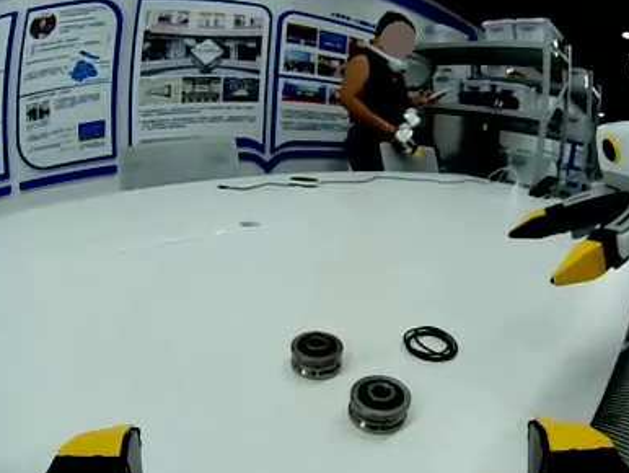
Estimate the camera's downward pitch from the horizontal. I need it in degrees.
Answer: 18
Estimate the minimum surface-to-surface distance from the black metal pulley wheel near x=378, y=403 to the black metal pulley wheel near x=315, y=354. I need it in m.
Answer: 0.03
